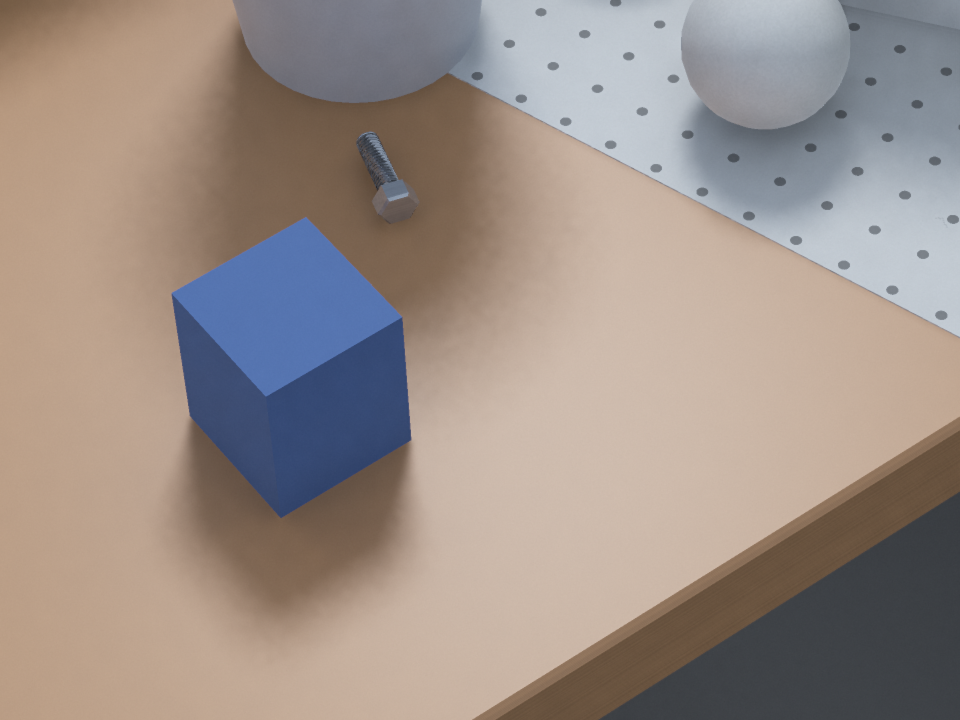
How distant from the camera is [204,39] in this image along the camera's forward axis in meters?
0.918

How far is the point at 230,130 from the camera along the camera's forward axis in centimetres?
89.8

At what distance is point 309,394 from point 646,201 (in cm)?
12.3

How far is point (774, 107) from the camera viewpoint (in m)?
0.868

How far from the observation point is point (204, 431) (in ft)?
2.746

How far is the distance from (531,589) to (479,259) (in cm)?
9.8

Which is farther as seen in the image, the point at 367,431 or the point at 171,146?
the point at 171,146

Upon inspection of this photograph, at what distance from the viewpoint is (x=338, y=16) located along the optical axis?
0.871 m

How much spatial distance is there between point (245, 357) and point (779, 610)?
3.897 feet

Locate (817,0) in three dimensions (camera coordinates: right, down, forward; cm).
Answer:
(8.1, -8.7, 86.7)

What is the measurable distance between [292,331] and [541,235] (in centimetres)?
9.7

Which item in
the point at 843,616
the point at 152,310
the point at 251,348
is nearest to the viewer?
the point at 251,348

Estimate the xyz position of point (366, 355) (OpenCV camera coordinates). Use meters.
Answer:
(-0.025, -0.001, 0.800)

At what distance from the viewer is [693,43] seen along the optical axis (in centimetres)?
87.1

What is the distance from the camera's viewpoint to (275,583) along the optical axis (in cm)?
80.9

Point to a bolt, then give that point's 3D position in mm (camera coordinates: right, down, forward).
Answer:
(389,189), at (-22, -41, 871)

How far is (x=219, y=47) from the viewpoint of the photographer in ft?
3.005

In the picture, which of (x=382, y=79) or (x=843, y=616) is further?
(x=843, y=616)
